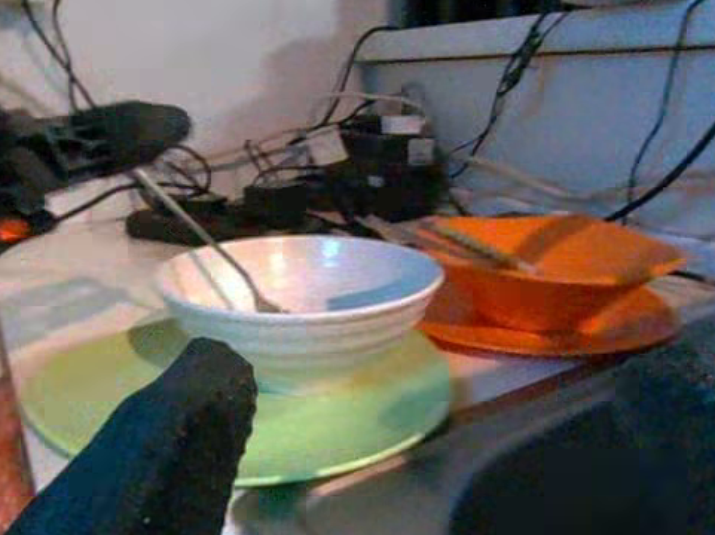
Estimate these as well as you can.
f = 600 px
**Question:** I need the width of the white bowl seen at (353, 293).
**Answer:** roughly 5.1 inches

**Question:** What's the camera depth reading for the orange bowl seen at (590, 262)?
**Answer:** roughly 19.4 inches

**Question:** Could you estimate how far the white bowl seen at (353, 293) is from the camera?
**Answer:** roughly 15.8 inches

